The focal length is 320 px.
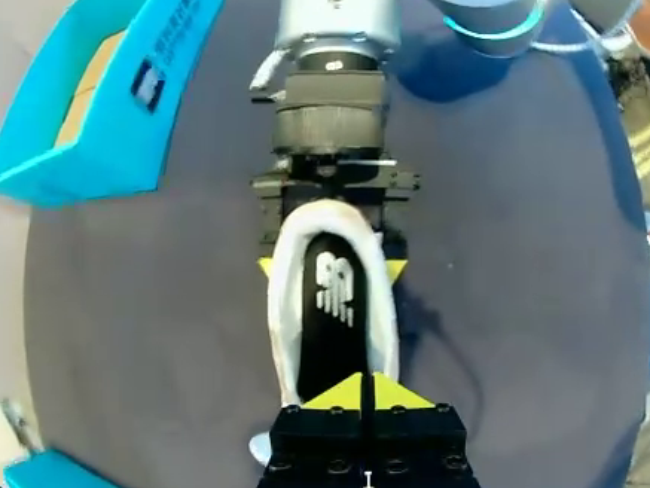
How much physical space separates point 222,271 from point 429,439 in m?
0.278

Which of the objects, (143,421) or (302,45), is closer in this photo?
(302,45)

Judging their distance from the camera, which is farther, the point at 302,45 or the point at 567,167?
the point at 567,167

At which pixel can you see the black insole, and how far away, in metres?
[332, 313], 0.254 metres

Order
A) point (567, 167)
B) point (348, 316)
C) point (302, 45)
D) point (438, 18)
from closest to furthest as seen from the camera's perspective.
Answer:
point (302, 45) < point (348, 316) < point (567, 167) < point (438, 18)

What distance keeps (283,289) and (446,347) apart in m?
0.169

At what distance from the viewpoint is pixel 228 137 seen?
0.340 metres

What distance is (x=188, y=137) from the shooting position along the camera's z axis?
0.349m

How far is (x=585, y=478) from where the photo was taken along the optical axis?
21.1 centimetres

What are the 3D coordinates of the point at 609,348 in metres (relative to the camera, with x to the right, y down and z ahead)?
(0.332, 0.125, 0.243)

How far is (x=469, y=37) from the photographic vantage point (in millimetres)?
225

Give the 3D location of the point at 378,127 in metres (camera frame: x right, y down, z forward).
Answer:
(0.029, -0.066, 0.167)

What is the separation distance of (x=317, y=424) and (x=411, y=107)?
0.333 m

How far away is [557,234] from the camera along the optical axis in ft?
0.910

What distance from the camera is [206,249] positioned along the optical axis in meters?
0.319

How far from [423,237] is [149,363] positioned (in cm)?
33.3

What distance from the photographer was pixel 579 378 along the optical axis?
0.244 meters

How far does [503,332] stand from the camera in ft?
0.880
